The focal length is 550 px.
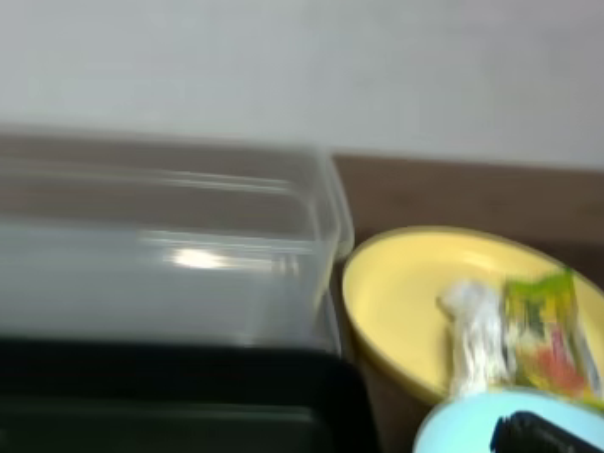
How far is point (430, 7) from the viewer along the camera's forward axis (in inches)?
21.80

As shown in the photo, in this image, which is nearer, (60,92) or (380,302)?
(380,302)

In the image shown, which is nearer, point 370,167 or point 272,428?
point 272,428

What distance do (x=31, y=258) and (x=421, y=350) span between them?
23.6cm

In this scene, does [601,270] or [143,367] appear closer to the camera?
[143,367]

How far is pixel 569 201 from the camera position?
0.582 meters

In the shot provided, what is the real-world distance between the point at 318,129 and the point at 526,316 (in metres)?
0.307

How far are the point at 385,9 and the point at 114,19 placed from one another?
0.263 meters

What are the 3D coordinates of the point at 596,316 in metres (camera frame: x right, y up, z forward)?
(0.196, -0.061, 0.385)

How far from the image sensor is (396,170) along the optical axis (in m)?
0.596

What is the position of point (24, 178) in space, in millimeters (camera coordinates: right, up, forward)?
(-208, 36, 395)

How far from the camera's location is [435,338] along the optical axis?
1.194 ft

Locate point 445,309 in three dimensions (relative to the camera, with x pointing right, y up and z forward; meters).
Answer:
(0.097, -0.057, 0.387)

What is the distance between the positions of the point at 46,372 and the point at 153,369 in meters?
0.055

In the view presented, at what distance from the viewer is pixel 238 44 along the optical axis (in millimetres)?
550

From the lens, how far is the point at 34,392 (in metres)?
0.276

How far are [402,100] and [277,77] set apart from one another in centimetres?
13.5

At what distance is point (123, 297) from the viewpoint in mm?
274

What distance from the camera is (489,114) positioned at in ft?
2.026

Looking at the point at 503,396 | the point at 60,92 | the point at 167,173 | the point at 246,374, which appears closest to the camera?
the point at 503,396

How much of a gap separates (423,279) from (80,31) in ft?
1.304

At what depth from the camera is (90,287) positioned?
269mm

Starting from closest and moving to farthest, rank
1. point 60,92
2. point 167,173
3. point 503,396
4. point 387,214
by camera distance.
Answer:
point 503,396, point 167,173, point 387,214, point 60,92
